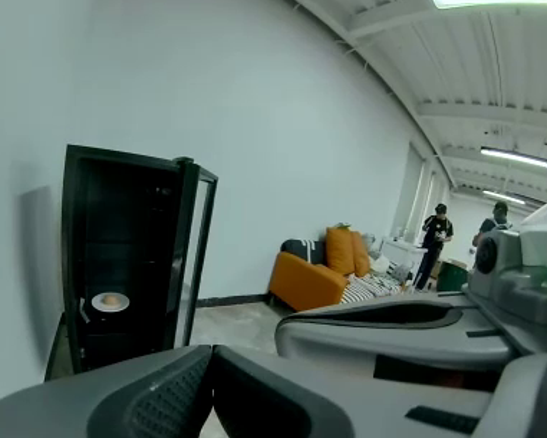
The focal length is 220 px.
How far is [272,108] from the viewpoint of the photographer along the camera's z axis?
1.632 meters

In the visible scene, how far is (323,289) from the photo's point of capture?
1702 millimetres

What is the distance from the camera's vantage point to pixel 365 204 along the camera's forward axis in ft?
9.018

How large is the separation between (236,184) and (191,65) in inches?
34.06

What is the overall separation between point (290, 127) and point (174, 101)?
945mm

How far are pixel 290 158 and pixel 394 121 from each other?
2048mm

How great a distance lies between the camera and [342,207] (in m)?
2.440

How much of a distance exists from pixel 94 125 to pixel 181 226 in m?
0.904

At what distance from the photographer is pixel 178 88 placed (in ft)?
3.861

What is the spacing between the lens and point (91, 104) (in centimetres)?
86.1

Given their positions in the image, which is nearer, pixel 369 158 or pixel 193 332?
pixel 193 332

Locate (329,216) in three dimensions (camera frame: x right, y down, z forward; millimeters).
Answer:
(584, -34, 2329)

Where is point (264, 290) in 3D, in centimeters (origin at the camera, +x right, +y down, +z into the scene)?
(-6.4, 67.8, 200.3)

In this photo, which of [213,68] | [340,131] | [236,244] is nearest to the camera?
[213,68]

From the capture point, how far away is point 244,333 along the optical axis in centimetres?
151.7

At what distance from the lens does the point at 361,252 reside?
2.462m

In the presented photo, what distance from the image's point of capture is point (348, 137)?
2.274 meters

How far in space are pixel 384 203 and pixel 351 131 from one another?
4.119 ft

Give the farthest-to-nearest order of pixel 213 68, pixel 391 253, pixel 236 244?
pixel 391 253 → pixel 236 244 → pixel 213 68

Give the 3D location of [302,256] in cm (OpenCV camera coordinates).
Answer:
(27.8, 34.9, 208.0)

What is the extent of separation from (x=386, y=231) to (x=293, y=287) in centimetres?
215.4

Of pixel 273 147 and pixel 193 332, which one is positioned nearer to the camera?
pixel 193 332
